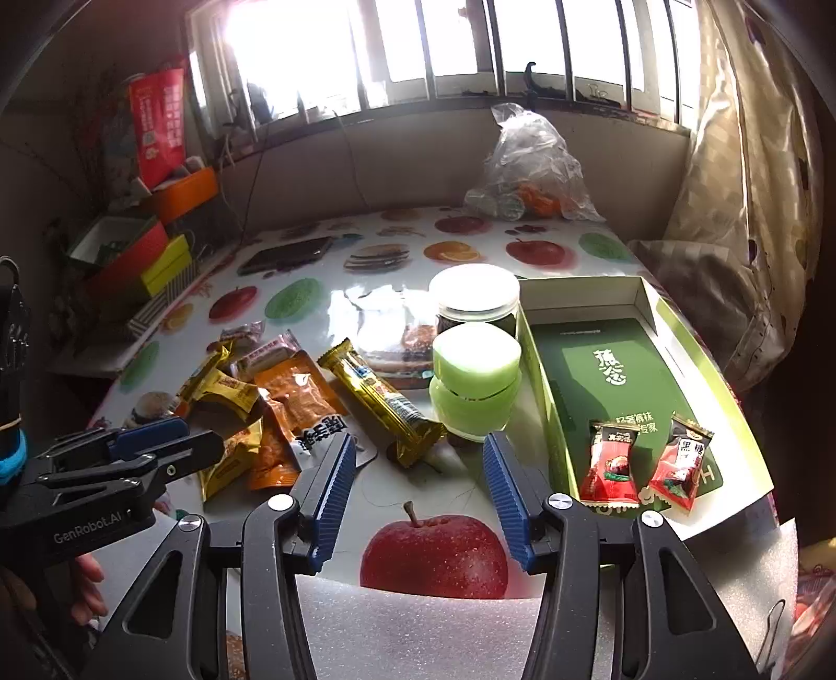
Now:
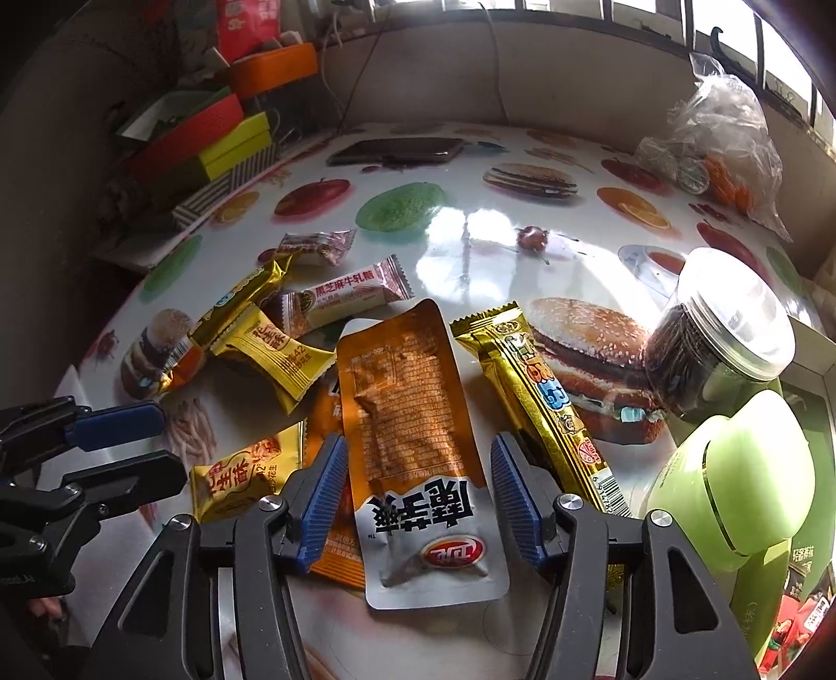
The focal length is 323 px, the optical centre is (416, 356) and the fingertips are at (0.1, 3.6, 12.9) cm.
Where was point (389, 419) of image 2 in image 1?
[293, 403]
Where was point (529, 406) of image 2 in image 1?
[353, 379]
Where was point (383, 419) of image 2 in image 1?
[292, 401]
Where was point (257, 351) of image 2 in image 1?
[223, 391]
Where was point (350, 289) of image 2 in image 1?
[267, 352]
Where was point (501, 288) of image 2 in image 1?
[352, 333]
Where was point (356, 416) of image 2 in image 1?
[275, 405]
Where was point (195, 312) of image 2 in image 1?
[171, 390]
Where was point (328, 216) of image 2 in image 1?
[247, 314]
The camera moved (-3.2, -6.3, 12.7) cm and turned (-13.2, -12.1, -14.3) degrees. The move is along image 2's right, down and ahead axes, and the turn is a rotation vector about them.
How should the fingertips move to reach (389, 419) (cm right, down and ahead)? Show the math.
Match in image 1: (293, 403)
Lens distortion: small
Corrected for the turn = (293, 403) rotated by (13.2, 12.1, 14.3) degrees = (367, 306)
Shift in y = 306 - 419 = -113 px
Pixels from centre = 306 - 356 = -50 px
Depth = (focal length * move down - pixels from centre * move ahead) / shift = (323 * (-6.3) - (-50) * 12.7) / (-113) = (-2034.9 - (-635)) / (-113) = -1399.9 / (-113) = 12.4 cm
Right of the camera = (x - centre x) * depth / focal length = (389 - 416) * 12.4 / 323 = -1.0 cm
Down from the camera = (y - centre y) * depth / focal length = (419 - 356) * 12.4 / 323 = 2.4 cm
Offset = (right, down, depth) - fingertips = (-1.0, 2.4, 12.4) - (0.1, 3.6, 12.9) = (-1.1, -1.2, -0.5) cm
Between the fingers? maybe
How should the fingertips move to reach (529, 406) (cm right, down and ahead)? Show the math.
Match in image 1: (353, 379)
Lens distortion: small
Corrected for the turn = (353, 379) rotated by (13.2, 12.1, 14.3) degrees = (427, 297)
Shift in y = 297 - 406 = -109 px
Pixels from centre = 297 - 356 = -59 px
Depth = (focal length * move down - pixels from centre * move ahead) / shift = (323 * (-6.3) - (-59) * 12.7) / (-109) = (-2034.9 - (-749.3)) / (-109) = -1285.6 / (-109) = 11.8 cm
Right of the camera ≈ 4.3 cm
Down from the camera ≈ 1.9 cm
Offset = (right, down, depth) - fingertips = (4.3, 1.9, 11.8) - (0.1, 3.6, 12.9) = (4.2, -1.7, -1.1) cm
Between the fingers? no
